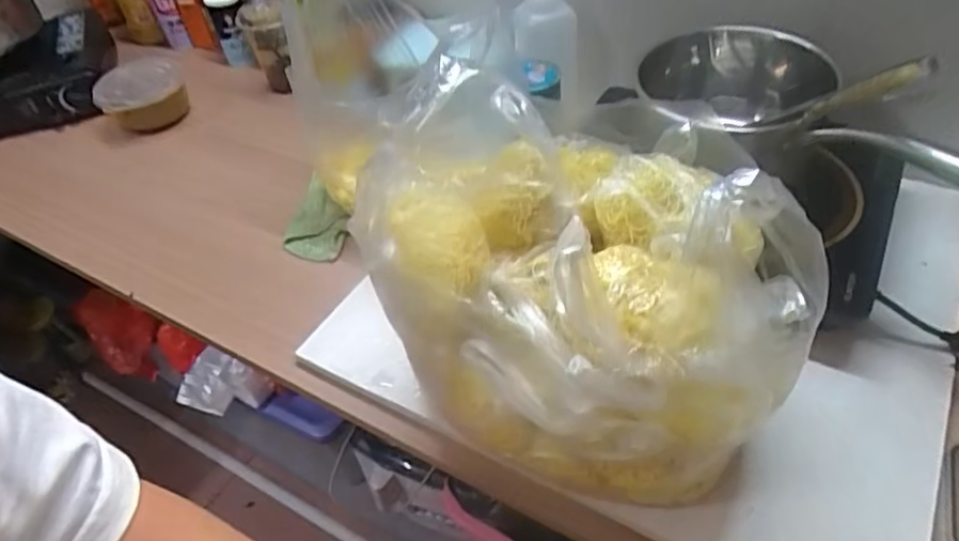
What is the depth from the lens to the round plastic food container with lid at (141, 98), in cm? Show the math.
Opposite edges: (92, 95), (188, 95)
Real span across the view ≈ 15.7 cm
Span in pixels = 188 - 92 = 96 px
Focal length ≈ 640 px
Distance = focal length * real span / span in pixels = 640 * 15.7 / 96 = 104.7 cm
